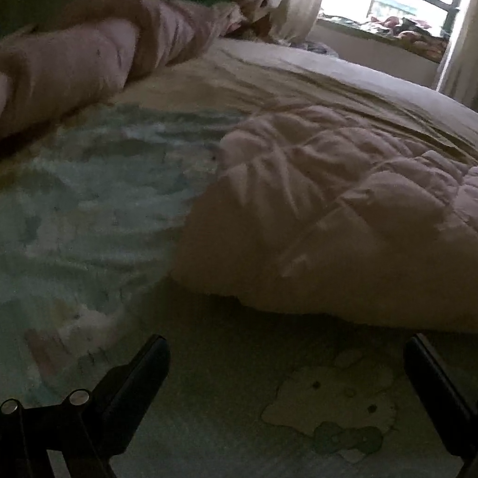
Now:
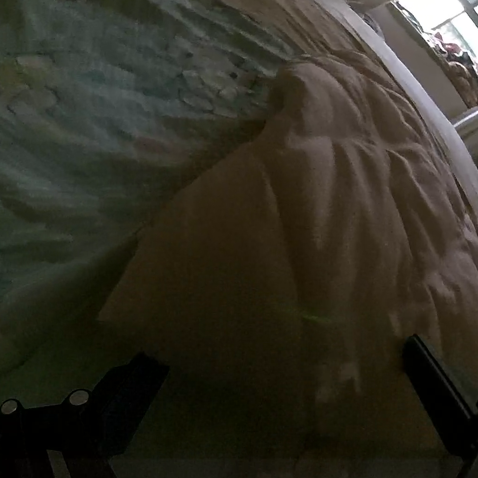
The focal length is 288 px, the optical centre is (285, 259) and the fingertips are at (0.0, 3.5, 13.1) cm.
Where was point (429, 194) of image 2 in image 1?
[331, 154]
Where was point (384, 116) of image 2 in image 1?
[292, 130]
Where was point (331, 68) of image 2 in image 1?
[245, 126]
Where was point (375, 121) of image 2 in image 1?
[285, 136]
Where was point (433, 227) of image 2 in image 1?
[339, 170]
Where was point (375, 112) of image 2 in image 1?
[284, 131]
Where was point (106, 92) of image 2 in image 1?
[143, 202]
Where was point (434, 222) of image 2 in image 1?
[338, 167]
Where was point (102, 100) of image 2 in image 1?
[143, 207]
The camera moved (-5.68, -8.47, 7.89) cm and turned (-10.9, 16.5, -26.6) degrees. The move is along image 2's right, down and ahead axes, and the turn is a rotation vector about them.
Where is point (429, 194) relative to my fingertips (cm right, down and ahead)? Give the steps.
Match in image 1: (331, 154)
Lens distortion: significant, but it mostly cancels in the depth
Without the rotation = (331, 154) rotated by (10.9, -16.5, 26.6) degrees = (308, 108)
Disparity in x = 308 - 429 = -121 px
Pixels from centre = 308 - 285 = 23 px
Depth = (focal length * move right - pixels from centre * move ahead) / disparity = (288 * (-5.68) - 23 * 7.89) / (-121) = (-1635.84 - 181.47) / (-121) = -1817.31 / (-121) = 15.0 cm
Right of the camera ~ 8.4 cm
Down from the camera ~ -3.8 cm
Offset = (right, down, depth) - fingertips = (8.4, -3.8, 15.0) - (0.0, 3.5, 13.1) = (8.4, -7.3, 1.9) cm
Would closing now pinch that exact spot? no
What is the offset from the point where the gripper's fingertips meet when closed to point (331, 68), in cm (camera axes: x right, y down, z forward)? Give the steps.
Match in image 1: (245, 126)
Lens distortion: significant, but it mostly cancels in the depth
Without the rotation = (245, 126) rotated by (10.9, -16.5, 26.6) degrees = (240, 18)
Disparity in x = 240 - 331 = -91 px
Pixels from centre = 240 - 285 = -45 px
Depth = (focal length * move right - pixels from centre * move ahead) / disparity = (288 * (-5.68) - (-45) * 7.89) / (-91) = (-1635.84 - (-355.05)) / (-91) = -1280.79 / (-91) = 14.1 cm
Right of the camera ~ 2.7 cm
Down from the camera ~ -11.3 cm
Offset = (right, down, depth) - fingertips = (2.7, -11.3, 14.1) - (0.0, 3.5, 13.1) = (2.7, -14.8, 1.0) cm
Would closing now pinch that exact spot? no
